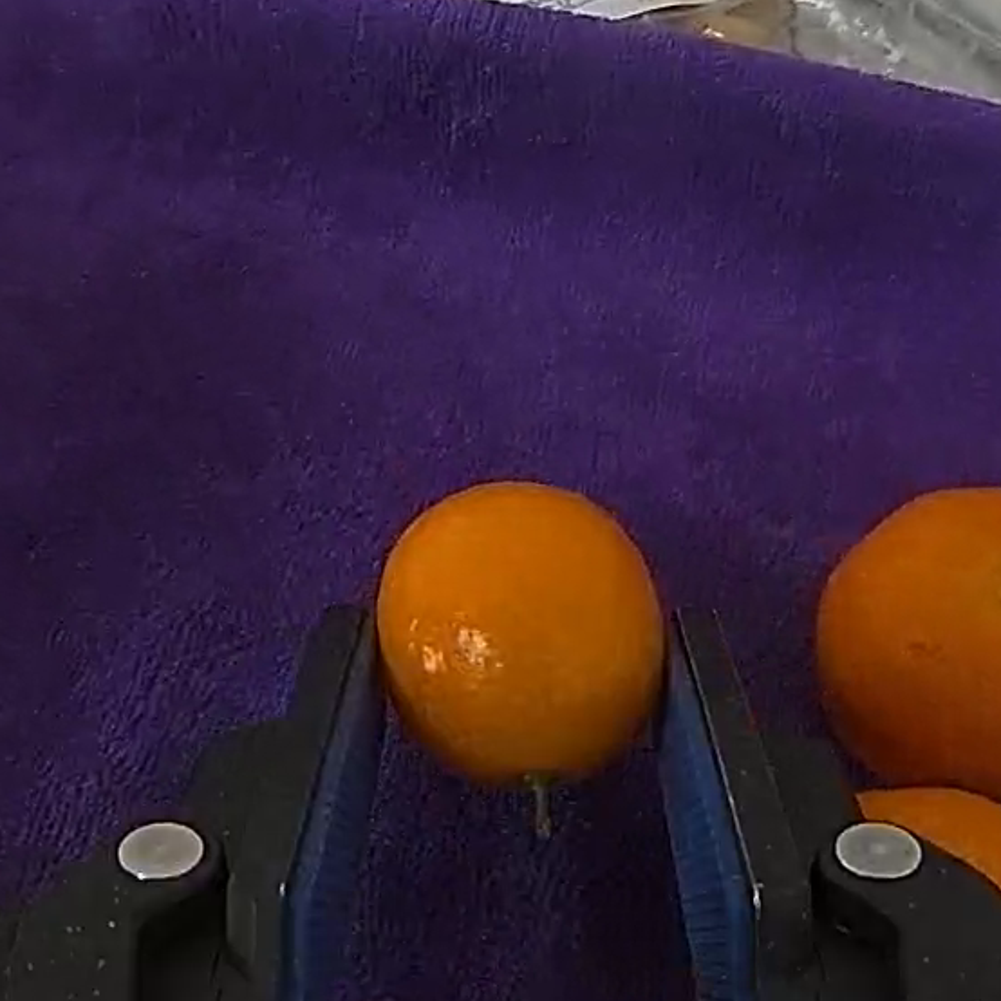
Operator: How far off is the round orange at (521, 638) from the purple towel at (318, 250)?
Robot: I'd say 0.09 metres.
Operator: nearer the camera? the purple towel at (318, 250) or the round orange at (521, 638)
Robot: The round orange is in front.
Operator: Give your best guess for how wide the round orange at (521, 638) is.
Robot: 0.03 metres wide.
